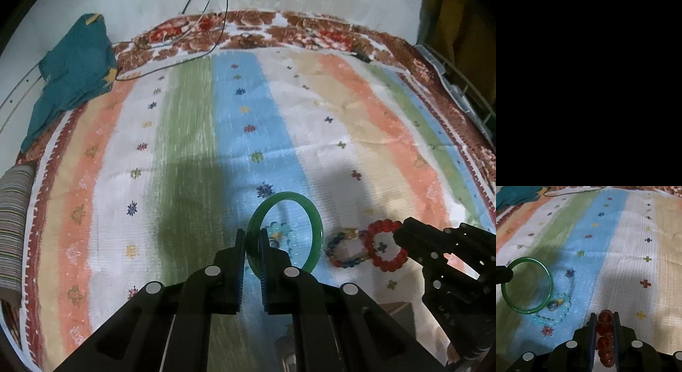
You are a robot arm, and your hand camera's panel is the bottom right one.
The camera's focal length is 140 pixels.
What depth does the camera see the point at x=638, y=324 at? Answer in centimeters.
19.4 cm.
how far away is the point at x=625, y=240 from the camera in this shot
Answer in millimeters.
Maybe 306 mm.
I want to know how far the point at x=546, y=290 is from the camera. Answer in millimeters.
The depth is 266 mm.
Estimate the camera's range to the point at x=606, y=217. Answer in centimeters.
38.3 cm.
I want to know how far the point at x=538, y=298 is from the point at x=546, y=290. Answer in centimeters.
Somewhere around 2.3 cm.
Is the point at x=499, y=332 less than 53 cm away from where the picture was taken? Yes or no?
Yes
